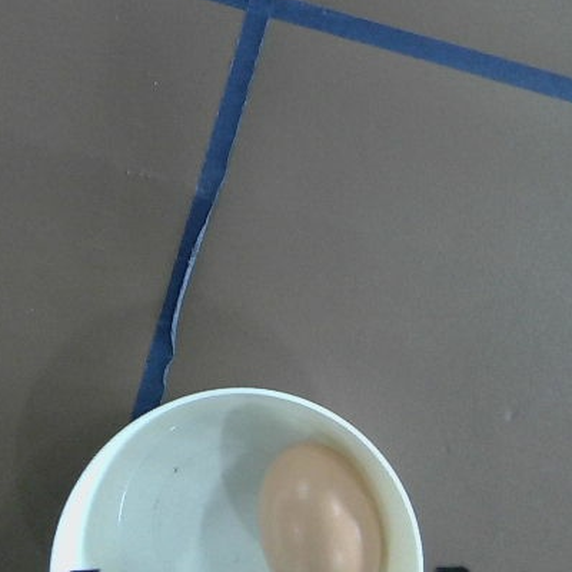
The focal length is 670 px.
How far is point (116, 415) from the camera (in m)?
0.262
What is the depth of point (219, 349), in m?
0.265
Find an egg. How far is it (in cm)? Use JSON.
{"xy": [319, 511], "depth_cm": 23.6}
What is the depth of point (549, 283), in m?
0.272
